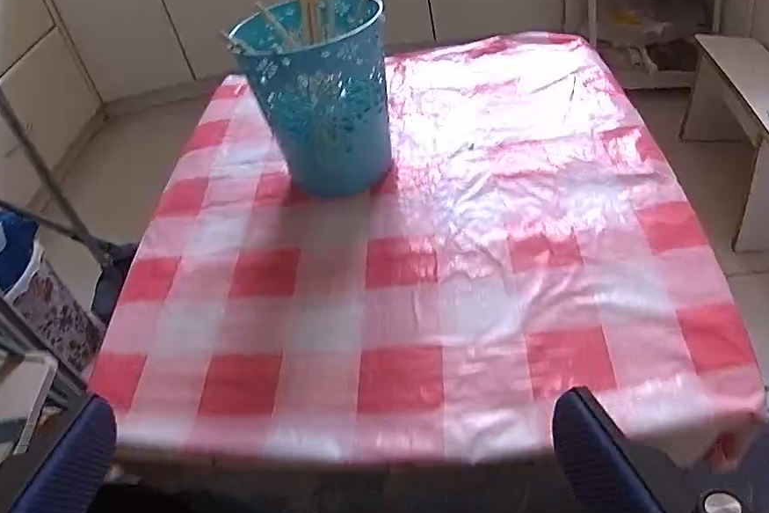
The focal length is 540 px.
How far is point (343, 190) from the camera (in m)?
0.495
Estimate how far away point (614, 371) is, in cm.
31.1
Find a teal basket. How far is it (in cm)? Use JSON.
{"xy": [322, 100], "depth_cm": 42.3}
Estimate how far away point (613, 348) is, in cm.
32.3
